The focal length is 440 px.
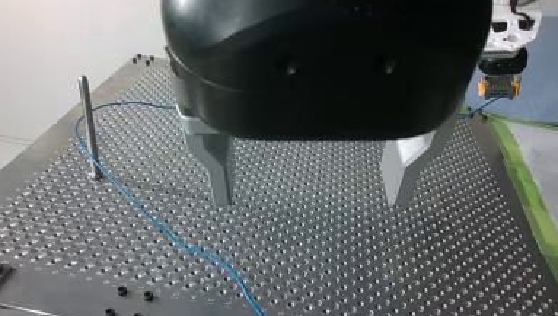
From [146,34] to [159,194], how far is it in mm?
1038

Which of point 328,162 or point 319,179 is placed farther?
point 328,162

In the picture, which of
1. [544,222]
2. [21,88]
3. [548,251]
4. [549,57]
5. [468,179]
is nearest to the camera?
[548,251]

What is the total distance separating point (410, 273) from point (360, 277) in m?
0.068

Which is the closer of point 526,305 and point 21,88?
point 526,305

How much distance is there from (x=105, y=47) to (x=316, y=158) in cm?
110.7

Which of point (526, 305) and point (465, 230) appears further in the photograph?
point (465, 230)

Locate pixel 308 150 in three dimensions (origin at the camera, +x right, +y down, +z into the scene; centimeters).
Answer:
(5.2, -1.3, 78.7)

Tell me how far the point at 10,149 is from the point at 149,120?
129.5cm

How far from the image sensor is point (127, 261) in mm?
525

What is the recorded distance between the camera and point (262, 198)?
2.156 ft

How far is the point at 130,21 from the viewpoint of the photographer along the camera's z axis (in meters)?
1.501

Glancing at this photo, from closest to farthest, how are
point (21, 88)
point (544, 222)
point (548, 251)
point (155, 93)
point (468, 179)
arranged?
1. point (548, 251)
2. point (544, 222)
3. point (468, 179)
4. point (155, 93)
5. point (21, 88)

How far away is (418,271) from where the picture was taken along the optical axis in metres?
0.569

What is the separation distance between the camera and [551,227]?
681 mm

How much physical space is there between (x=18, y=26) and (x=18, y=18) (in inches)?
1.22

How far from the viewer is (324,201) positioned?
0.668m

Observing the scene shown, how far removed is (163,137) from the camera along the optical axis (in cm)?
76.8

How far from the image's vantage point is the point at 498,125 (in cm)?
97.3

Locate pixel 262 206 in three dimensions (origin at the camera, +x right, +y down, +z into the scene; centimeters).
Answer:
(-2.3, 7.0, 64.2)

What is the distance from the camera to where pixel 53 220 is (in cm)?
56.8

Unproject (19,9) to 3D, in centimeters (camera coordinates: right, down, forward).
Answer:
(-88.2, -50.5, 152.4)

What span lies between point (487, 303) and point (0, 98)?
72.12 inches
